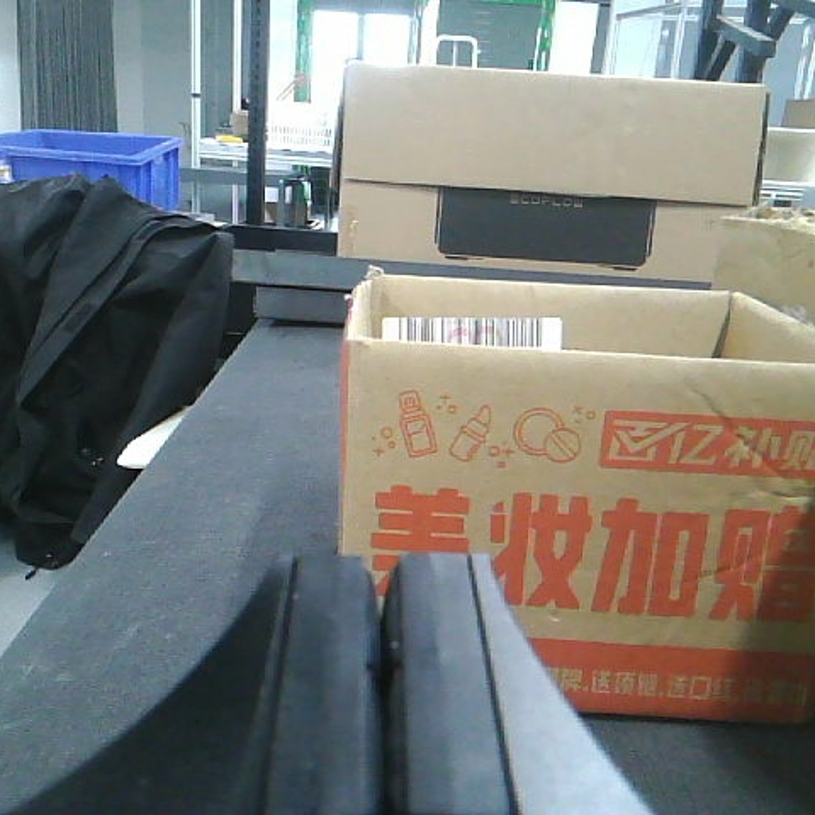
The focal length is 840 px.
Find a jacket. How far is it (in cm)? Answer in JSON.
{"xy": [14, 357], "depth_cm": 107.8}
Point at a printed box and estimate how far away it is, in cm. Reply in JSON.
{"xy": [607, 511], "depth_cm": 33.4}
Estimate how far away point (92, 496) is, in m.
0.969
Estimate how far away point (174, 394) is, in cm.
100.5
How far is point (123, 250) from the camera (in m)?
1.009
